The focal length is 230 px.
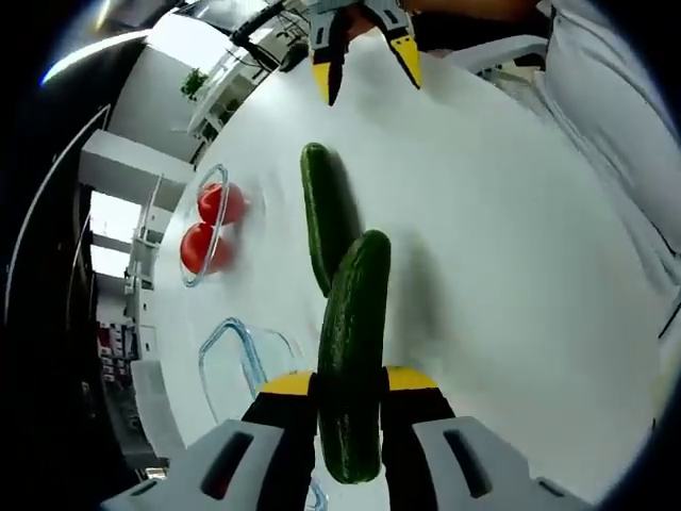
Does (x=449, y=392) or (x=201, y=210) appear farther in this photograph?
(x=201, y=210)

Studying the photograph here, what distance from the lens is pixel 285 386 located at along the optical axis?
0.276 ft

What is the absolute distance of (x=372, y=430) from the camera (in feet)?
0.269

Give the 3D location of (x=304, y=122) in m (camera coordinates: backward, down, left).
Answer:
(-0.260, -0.183, 0.058)

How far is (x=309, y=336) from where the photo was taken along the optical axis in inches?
7.62

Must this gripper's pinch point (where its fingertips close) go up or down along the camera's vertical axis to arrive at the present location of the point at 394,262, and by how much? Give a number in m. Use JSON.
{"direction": "up", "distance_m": 0.048}

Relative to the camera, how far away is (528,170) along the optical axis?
11.3 centimetres

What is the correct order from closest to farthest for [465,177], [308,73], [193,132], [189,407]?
1. [465,177]
2. [308,73]
3. [189,407]
4. [193,132]

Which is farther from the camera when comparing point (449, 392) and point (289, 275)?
point (289, 275)

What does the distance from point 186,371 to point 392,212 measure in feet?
1.860

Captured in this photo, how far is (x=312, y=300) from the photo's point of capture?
19.8 centimetres

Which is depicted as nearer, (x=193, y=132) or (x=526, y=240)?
(x=526, y=240)

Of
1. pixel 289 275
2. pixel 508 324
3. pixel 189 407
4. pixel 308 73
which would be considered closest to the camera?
pixel 508 324

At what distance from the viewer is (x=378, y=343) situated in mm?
102

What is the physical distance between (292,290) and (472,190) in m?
0.181

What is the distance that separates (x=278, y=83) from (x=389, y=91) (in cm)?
32.8

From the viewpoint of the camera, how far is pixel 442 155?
0.500ft

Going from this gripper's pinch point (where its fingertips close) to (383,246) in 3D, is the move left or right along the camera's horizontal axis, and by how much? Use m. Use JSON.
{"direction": "right", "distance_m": 0.021}

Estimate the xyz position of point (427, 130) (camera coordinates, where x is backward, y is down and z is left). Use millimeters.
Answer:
(-162, -110, -68)

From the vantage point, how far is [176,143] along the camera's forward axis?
3.072m

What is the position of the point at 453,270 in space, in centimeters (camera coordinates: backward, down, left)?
(-13.7, 0.8, -7.0)

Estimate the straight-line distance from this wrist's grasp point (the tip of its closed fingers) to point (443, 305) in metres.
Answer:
0.070

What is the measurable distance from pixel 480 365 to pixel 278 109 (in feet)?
1.450

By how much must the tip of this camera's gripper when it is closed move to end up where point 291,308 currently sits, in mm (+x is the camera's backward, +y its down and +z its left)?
(-87, -2, 53)

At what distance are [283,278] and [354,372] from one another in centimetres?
15.3

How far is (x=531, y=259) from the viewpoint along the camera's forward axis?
0.353 ft

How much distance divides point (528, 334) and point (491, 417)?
0.204 ft
